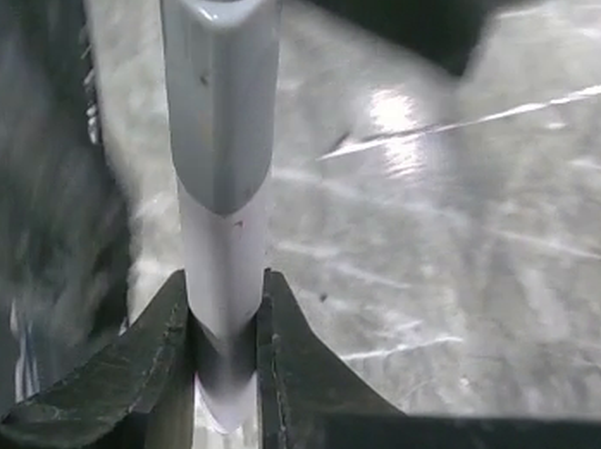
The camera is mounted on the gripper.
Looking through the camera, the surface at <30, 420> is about 0.067 m away.
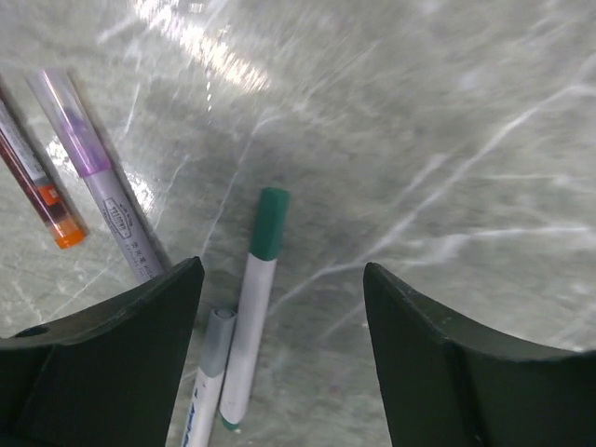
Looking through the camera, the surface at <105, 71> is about 0.138 m away.
